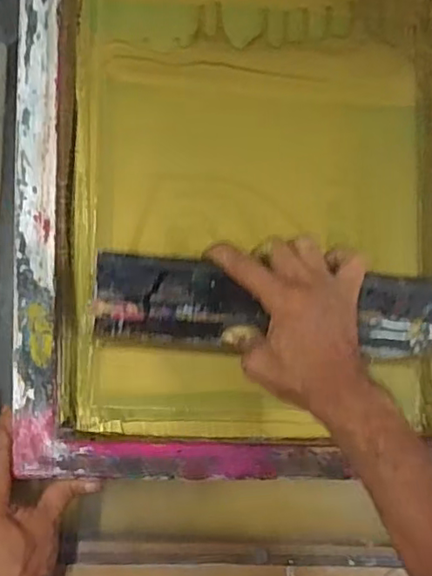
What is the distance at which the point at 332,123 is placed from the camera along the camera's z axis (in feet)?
1.78

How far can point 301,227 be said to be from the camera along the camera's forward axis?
0.53m

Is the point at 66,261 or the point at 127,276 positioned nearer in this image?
the point at 127,276

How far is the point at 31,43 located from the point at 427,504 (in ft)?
1.45

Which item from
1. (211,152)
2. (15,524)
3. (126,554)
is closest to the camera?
(15,524)

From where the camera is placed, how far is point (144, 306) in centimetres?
46.0

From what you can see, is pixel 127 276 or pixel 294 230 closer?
pixel 127 276

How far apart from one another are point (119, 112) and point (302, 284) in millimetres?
227

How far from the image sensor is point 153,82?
525mm

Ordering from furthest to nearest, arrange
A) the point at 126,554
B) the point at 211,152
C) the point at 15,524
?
the point at 211,152 → the point at 126,554 → the point at 15,524

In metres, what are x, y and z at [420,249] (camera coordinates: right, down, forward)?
(0.182, -0.033, 0.545)

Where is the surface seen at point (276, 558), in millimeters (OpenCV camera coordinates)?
(52, 232, 493)

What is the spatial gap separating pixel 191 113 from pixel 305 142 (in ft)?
0.34

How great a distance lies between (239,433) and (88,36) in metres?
0.36

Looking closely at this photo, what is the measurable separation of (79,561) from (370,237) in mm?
375

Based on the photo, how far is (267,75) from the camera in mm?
539

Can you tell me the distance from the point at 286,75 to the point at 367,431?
0.32m

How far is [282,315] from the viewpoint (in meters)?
0.42

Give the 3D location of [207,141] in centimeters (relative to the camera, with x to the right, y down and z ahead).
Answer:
(-0.8, -12.7, 52.7)

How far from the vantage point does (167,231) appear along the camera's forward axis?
20.20 inches

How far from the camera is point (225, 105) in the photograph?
530 millimetres

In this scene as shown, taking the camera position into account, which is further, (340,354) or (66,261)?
(66,261)

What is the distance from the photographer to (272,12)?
1.813 ft
